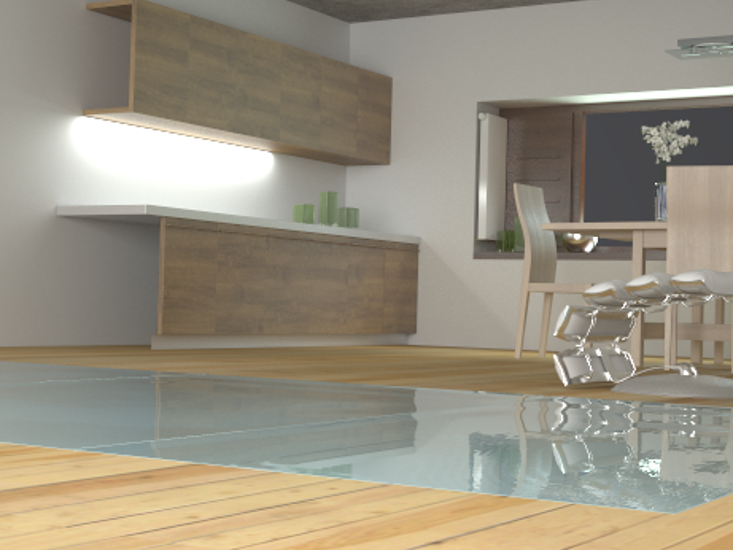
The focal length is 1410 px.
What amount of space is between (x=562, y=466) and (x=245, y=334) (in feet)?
20.3

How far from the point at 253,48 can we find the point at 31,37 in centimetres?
172

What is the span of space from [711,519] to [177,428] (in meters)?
1.39

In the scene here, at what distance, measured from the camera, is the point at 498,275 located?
1019cm

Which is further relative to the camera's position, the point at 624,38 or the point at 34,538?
the point at 624,38

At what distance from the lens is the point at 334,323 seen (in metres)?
9.45

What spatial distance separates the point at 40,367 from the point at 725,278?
2571 millimetres

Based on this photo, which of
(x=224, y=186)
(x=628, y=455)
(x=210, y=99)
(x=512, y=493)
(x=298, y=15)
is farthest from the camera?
(x=298, y=15)

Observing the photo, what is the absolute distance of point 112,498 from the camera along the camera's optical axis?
1944 millimetres

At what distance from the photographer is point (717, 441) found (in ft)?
10.5

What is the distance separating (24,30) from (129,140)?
108 centimetres

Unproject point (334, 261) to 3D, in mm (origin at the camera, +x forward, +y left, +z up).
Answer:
(9442, 216, 91)

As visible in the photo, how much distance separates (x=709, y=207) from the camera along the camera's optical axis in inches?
280

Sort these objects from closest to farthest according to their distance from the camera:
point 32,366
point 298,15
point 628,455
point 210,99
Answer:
point 628,455 < point 32,366 < point 210,99 < point 298,15

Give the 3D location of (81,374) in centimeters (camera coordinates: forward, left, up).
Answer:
(506, 103, -36)

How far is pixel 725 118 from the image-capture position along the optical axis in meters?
9.88

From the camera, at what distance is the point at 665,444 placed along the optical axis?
3064mm

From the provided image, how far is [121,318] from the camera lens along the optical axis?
8.48 m

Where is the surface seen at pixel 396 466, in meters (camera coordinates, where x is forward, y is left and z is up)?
(2.46, -0.05, -0.33)

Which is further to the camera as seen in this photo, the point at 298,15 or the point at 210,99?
the point at 298,15

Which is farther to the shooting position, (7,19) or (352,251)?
(352,251)

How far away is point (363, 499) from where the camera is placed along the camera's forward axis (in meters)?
2.03

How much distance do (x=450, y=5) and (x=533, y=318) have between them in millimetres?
2316
